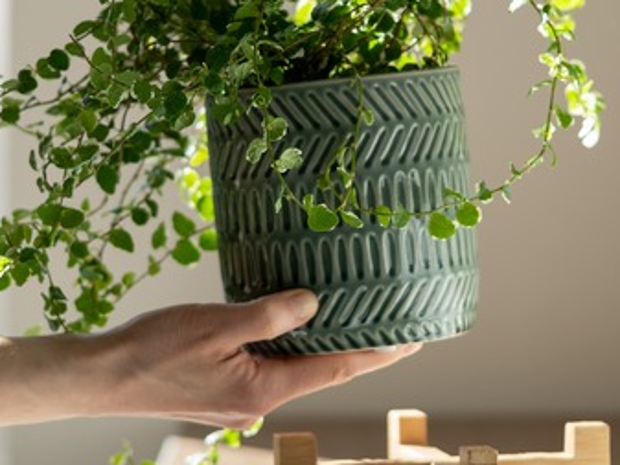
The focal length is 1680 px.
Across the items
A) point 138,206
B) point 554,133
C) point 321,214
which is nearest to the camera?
point 321,214

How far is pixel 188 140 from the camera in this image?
1.19m

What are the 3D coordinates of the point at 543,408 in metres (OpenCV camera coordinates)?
(0.26, 0.20, 1.86)

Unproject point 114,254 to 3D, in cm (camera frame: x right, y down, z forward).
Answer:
(-22, 2, 188)

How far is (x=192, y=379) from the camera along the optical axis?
3.41ft

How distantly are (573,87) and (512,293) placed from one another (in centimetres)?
76

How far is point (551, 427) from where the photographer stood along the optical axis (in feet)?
5.93

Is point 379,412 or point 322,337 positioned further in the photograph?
point 379,412

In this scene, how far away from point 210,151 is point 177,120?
0.08 metres

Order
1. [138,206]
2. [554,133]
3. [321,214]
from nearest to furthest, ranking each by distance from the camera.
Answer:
[321,214] → [138,206] → [554,133]

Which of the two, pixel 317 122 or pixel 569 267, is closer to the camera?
pixel 317 122

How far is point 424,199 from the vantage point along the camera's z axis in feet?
3.38

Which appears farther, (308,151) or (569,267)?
(569,267)

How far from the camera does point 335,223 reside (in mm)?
955

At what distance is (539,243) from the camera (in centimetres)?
184

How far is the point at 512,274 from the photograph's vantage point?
1.85 m

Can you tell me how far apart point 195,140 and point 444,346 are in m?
0.71

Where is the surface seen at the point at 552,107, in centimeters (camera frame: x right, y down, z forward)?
(15, -8, 102)

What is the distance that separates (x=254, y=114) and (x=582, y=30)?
872 mm

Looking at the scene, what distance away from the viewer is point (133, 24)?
1036 millimetres

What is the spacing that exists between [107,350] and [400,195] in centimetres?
20

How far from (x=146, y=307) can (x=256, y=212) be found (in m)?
0.87

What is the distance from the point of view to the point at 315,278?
1.02 metres
